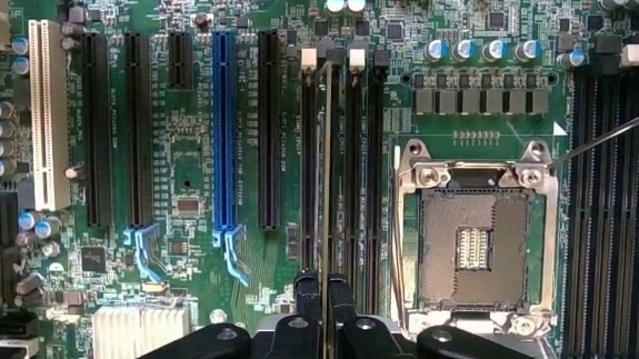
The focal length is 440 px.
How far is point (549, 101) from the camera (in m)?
0.199
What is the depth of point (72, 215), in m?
0.213
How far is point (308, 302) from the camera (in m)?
0.127
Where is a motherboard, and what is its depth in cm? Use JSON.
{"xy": [183, 130], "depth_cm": 20.8}
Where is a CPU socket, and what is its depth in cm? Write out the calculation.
Position in the image: (473, 241)
Endpoints: (394, 238), (556, 239)
Size in the image = √((556 − 394)² + (239 − 238)²) = 162 px
True size ≈ 7.6 cm
Distance = focal length × true size ÷ size in the image = 440 × 7.6 ÷ 162 = 20.6 cm
